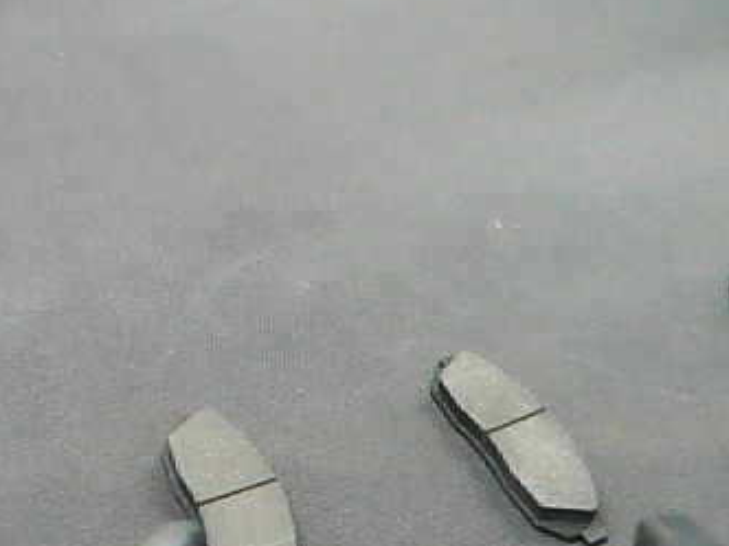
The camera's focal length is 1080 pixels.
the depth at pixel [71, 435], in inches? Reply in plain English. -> The range from the camera to pixel [71, 435] is 17.7 in.
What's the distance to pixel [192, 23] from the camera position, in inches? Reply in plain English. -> The camera is separated from pixel [192, 23] by 30.7 in.
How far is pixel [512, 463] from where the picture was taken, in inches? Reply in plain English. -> In this image, the depth of pixel [512, 463] is roughly 16.9 in.
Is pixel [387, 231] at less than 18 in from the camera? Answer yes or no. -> No.
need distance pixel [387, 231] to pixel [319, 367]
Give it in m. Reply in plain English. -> The straight-line distance between pixel [387, 231] and pixel [319, 367] is 0.116 m.
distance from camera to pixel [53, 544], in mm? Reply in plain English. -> The distance between the lens and pixel [53, 544] is 404 mm.
